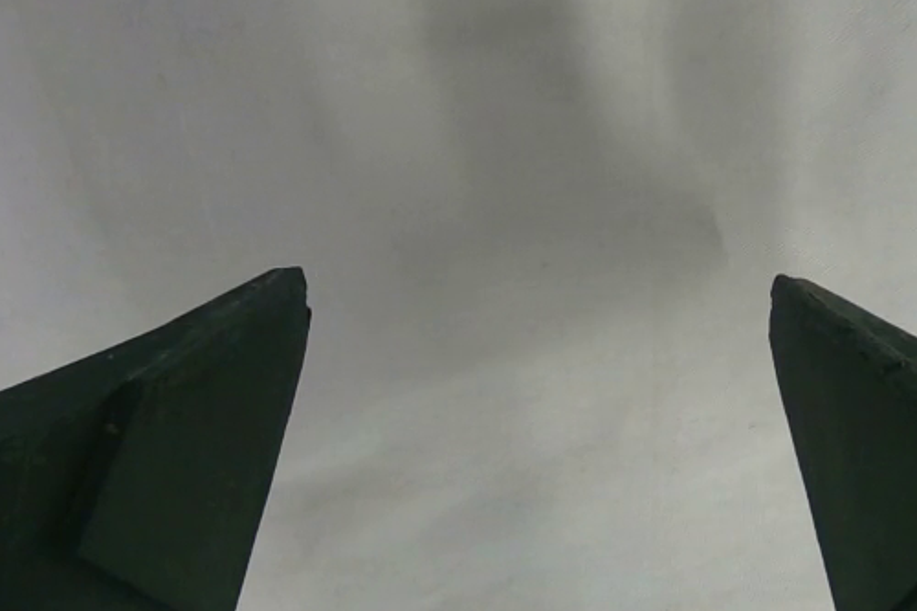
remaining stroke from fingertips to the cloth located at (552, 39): 4 cm.
